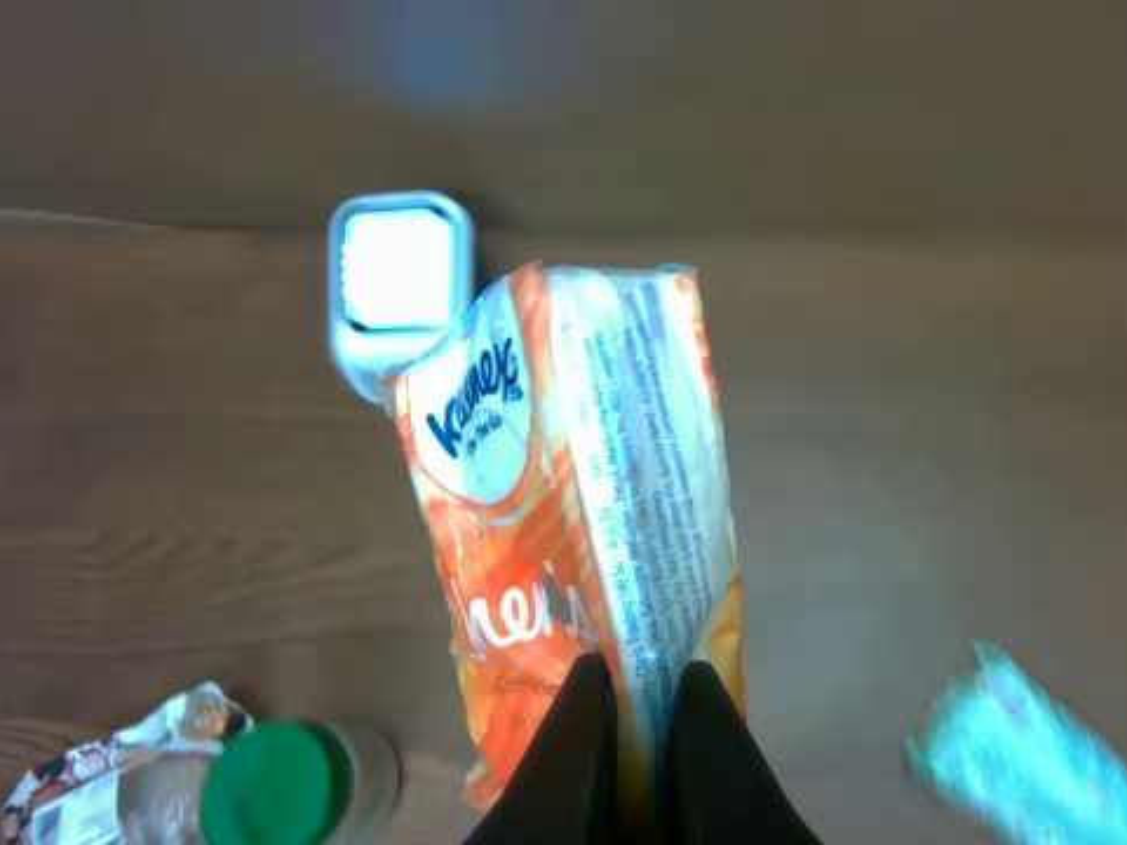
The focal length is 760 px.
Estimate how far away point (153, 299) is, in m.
0.604
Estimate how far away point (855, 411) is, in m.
0.503
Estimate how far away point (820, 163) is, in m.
0.510
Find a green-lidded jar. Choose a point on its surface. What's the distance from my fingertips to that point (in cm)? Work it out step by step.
Where the fingertips would meet: at (665, 699), depth ≈ 9.5 cm
Green-lidded jar: at (301, 787), depth ≈ 36.9 cm
Ahead = object depth − fingertip depth = 36.9 − 9.5 = 27.4 cm
Right of the fingertips ≈ -17.8 cm
Down from the fingertips ≈ 14.5 cm
Distance = √(ahead² + right² + down²) = √(27.4² + (-17.8)² + 14.5²) = 35.7 cm
